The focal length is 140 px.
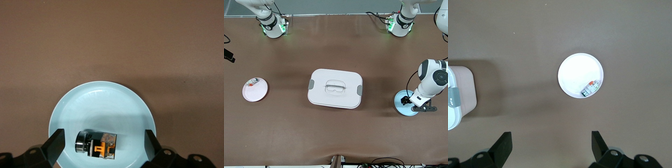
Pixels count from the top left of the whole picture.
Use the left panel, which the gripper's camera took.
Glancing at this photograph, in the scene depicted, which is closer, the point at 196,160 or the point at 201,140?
the point at 196,160

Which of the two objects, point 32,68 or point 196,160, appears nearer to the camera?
point 196,160

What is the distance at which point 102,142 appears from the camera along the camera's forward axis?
0.22m

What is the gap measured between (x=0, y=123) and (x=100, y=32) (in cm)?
26.2

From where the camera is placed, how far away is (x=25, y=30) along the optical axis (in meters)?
0.26

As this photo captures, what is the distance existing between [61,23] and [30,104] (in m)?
0.17

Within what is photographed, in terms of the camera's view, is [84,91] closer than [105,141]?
No

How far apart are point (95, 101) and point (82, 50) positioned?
3.82 inches

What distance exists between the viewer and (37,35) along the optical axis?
254 mm

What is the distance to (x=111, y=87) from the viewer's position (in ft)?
0.78

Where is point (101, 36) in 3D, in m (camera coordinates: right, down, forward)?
(-0.021, -0.090, 0.246)

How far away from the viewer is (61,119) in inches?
9.80

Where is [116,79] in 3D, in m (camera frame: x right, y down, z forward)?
(0.007, -0.011, 0.247)

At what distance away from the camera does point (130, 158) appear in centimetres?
24.5

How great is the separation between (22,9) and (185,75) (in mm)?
325

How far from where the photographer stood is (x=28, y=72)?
10.10 inches

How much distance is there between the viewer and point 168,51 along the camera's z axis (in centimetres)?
24.0
